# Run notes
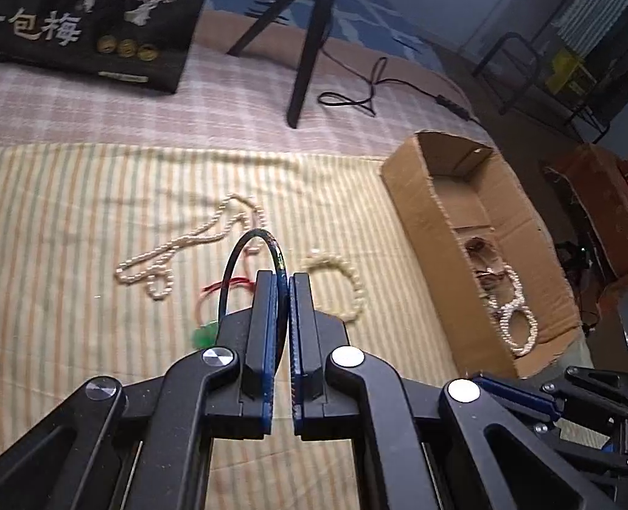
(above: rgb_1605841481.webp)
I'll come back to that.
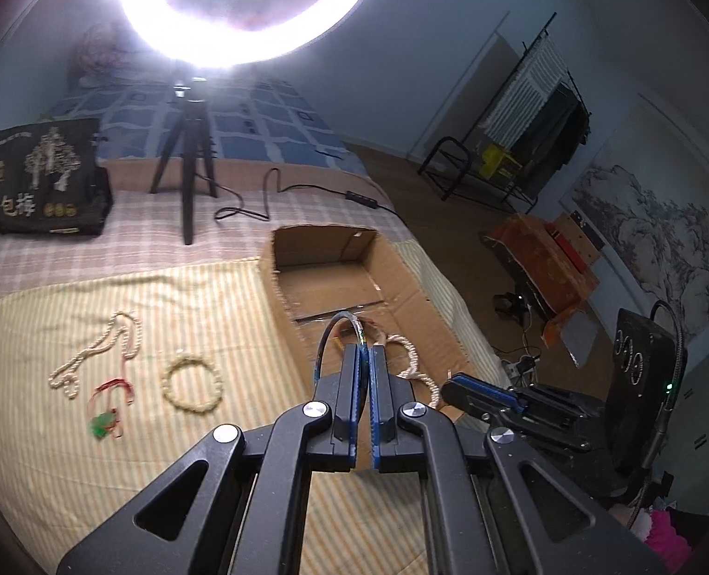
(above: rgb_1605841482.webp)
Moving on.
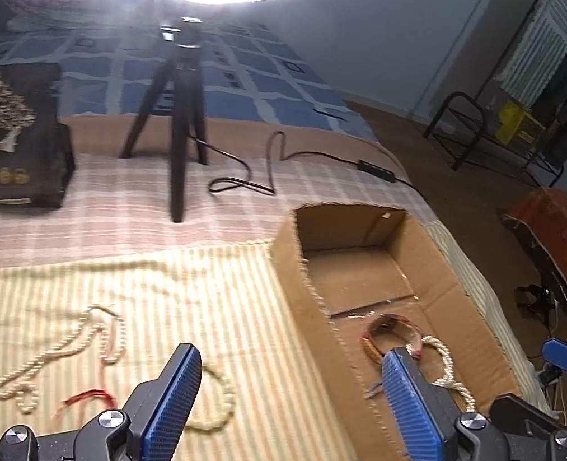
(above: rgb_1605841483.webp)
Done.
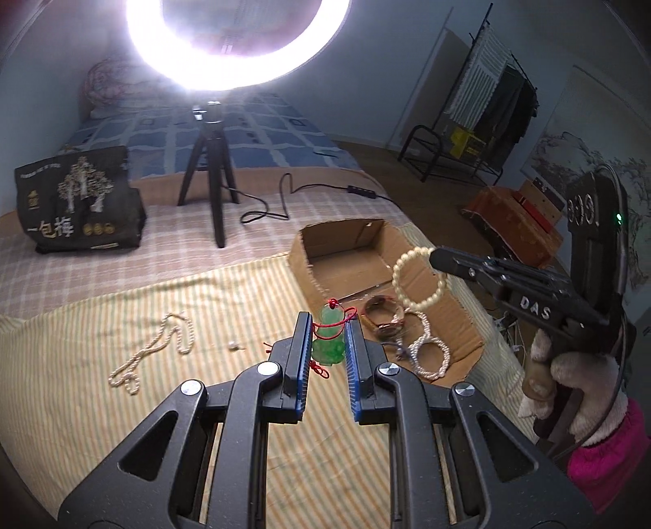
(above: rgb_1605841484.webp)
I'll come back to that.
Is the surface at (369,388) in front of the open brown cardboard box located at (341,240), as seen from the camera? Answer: Yes
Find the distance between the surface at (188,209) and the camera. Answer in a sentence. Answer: I'd estimate 0.370 metres.
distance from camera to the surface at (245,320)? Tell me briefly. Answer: About 0.274 metres.
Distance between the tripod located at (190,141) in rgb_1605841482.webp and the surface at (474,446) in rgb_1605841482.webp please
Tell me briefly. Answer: 0.364 metres
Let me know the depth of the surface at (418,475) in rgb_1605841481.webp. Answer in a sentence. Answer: I'd say 0.053 metres.
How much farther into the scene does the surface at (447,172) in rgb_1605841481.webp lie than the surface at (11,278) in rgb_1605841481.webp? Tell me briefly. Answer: 0.263 metres.
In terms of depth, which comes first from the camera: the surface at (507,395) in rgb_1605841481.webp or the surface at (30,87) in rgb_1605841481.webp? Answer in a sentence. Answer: That's the surface at (507,395) in rgb_1605841481.webp.
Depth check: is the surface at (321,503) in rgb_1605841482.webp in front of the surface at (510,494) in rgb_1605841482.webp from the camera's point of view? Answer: No
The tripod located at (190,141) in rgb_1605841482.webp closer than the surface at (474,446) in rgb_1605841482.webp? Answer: No
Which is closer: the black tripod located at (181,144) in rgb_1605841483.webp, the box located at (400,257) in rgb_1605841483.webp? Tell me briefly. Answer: The black tripod, it seems.
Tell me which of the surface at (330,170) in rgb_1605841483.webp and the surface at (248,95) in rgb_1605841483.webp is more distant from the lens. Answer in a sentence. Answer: It's the surface at (248,95) in rgb_1605841483.webp.
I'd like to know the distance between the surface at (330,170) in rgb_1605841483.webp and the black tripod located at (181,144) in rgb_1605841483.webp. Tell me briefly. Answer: Somewhere around 0.255 metres.
